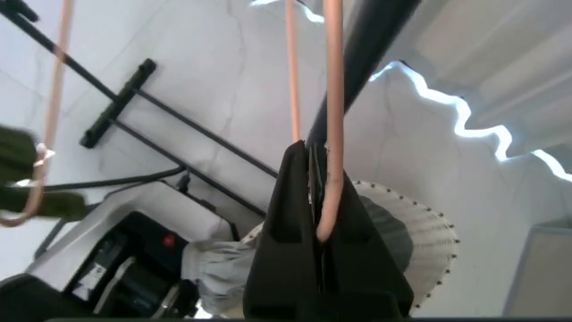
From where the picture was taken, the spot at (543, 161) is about 1.10 meters away.
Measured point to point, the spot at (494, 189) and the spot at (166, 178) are 1.22 meters apart.
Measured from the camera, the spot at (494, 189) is 1.09 meters away.
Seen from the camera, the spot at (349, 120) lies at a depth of 1.12 meters.
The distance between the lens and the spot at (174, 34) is 1.17 meters.
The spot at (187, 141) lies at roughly 1.08 meters from the camera.
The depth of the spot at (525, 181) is 1.09 meters.
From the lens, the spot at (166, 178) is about 1.05 meters away.
